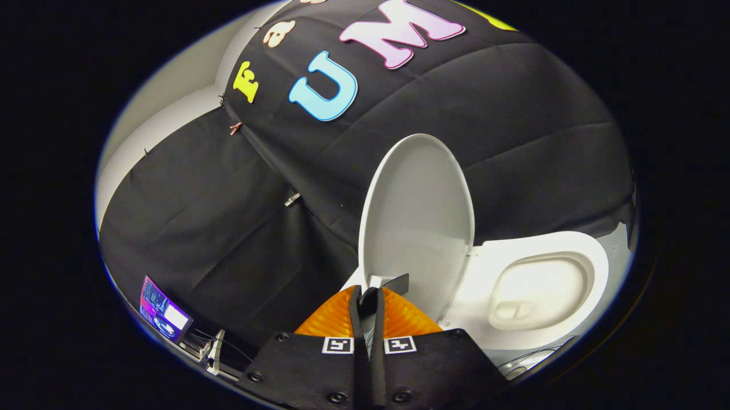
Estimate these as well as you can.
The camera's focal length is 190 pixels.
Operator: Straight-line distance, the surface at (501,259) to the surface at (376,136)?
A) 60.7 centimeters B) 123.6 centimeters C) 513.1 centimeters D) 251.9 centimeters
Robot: A
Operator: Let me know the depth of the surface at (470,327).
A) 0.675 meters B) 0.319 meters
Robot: B
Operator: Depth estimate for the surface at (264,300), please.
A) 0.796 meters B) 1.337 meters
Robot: A
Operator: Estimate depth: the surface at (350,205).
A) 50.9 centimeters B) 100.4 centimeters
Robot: B
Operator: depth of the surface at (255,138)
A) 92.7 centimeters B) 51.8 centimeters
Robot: A
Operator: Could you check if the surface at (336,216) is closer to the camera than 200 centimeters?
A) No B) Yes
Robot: B
